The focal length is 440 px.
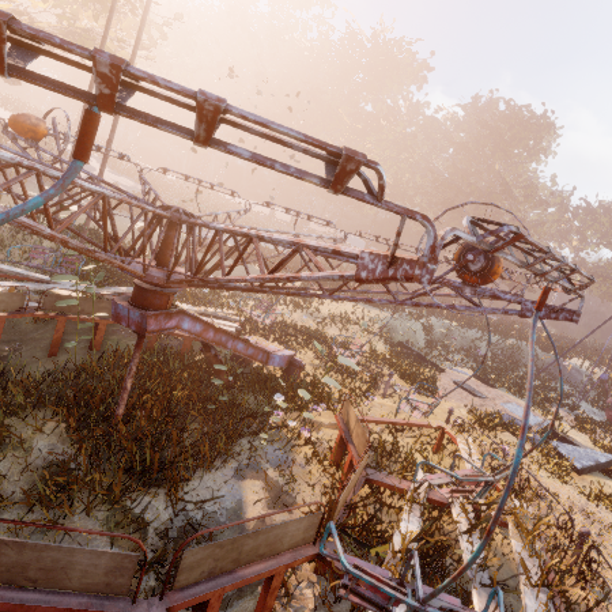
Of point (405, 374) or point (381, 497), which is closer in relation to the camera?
point (381, 497)

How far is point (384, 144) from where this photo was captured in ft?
215

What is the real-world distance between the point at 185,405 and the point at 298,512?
2.43 meters

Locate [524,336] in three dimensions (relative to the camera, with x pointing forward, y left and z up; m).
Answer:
(29.24, -15.22, -2.05)

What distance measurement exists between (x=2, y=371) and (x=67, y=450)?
2983 mm

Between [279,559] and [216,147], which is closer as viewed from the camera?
[216,147]

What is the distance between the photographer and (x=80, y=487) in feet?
18.2

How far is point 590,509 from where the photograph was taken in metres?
8.74

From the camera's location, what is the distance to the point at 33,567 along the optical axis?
339cm

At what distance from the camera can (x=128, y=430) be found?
7.00 metres

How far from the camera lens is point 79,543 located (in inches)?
193

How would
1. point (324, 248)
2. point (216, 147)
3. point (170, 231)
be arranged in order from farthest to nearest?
point (170, 231)
point (324, 248)
point (216, 147)

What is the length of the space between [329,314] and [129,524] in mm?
13612

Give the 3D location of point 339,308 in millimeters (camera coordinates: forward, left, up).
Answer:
(20588, -1656, -22)

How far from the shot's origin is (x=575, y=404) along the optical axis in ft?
65.0

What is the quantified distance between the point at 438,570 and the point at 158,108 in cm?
6560

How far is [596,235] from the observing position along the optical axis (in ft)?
189

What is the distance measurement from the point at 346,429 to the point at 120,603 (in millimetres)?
4546

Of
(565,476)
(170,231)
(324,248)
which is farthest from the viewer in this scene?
(565,476)

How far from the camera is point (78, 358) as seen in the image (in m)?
9.09

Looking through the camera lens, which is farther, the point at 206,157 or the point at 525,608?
the point at 206,157

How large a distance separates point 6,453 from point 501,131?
207 ft

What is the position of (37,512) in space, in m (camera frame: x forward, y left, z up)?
(5.54, 3.07, -2.34)
